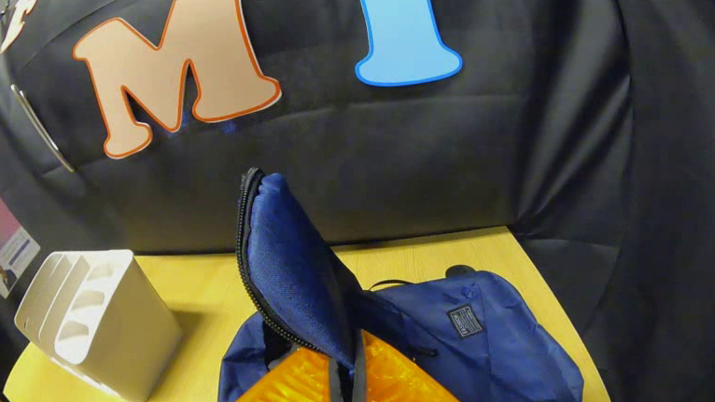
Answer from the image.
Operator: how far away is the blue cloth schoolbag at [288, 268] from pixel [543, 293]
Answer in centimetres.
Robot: 44.1 cm
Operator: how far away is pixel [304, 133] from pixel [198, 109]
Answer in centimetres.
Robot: 18.2 cm
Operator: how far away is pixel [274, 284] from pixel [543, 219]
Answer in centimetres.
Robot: 58.5 cm
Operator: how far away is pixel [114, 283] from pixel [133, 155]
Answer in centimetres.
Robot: 29.3 cm
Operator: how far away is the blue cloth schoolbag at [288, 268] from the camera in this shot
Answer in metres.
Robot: 0.113 m
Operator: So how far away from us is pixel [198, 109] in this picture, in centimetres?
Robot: 40.9 cm
